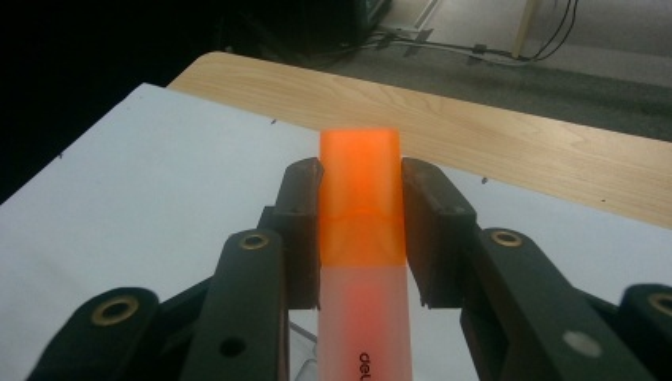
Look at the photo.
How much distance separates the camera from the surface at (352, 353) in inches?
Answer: Seen from the camera, the surface at (352, 353) lies at a depth of 3.2 inches.
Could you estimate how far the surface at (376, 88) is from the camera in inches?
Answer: From the lens, the surface at (376, 88) is about 14.7 inches away.
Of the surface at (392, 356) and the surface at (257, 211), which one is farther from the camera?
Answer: Of the two, the surface at (257, 211) and the surface at (392, 356), the farther is the surface at (257, 211).
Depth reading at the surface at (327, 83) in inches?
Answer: The distance between the lens and the surface at (327, 83) is 15.4 inches.
